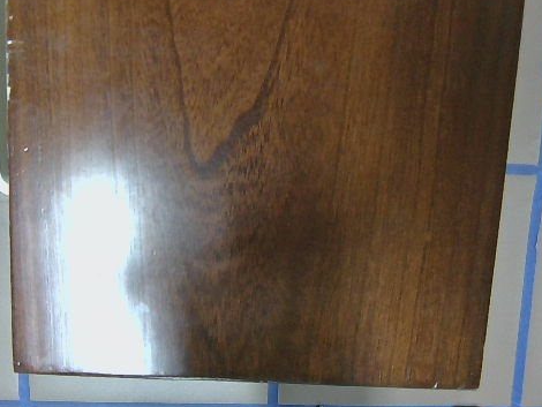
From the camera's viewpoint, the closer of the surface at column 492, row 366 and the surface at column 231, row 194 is the surface at column 231, row 194.
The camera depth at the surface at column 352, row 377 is 29.8 centimetres.
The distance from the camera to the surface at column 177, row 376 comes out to 29.2 centimetres.
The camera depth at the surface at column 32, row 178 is 27.5 centimetres.
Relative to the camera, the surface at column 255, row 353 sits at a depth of 29.3 centimetres.
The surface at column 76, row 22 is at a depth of 26.9 centimetres.
